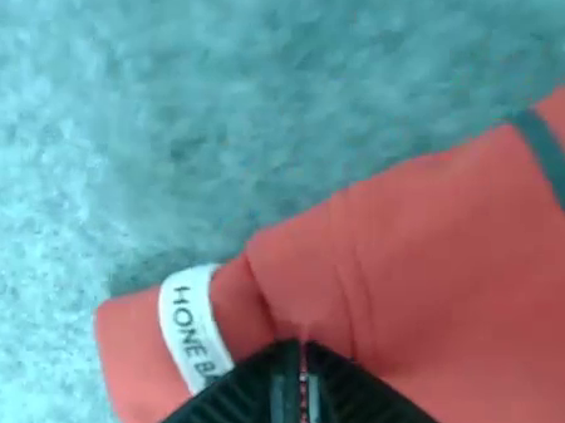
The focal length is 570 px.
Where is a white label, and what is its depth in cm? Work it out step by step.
Location: (190, 326)
Opposite edges: (162, 334), (216, 326)
Size in the image = sqrt((216 - 162)**2 + (334 - 326)**2) = 55 px
Physical size ~ 1.1 cm
Depth = focal length * physical size / size in the image = 570 * 1.1 / 55 = 11.4 cm
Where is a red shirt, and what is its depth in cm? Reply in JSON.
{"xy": [495, 299], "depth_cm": 10.9}
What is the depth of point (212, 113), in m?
0.11
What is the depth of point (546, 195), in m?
0.10
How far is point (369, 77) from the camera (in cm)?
10.3
